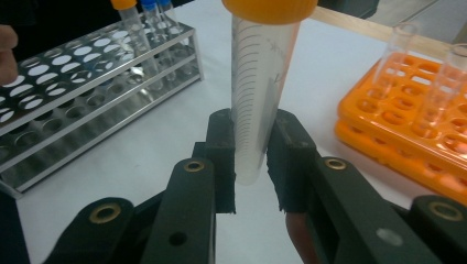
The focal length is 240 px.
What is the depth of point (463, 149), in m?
0.175
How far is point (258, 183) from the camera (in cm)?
22.1
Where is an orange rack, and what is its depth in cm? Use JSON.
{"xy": [373, 129], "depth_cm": 19.9}
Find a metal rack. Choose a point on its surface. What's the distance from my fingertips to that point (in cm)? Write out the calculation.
Where the fingertips would meet: pixel (252, 145), depth ≈ 11.2 cm
Metal rack: pixel (82, 90), depth ≈ 22.3 cm
Ahead = object depth − fingertip depth = 22.3 − 11.2 = 11.1 cm
Right of the fingertips ≈ -15.0 cm
Down from the fingertips ≈ -4.5 cm
Distance = √(ahead² + right² + down²) = √(11.1² + (-15.0)² + (-4.5)²) = 19.2 cm
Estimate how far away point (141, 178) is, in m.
0.234
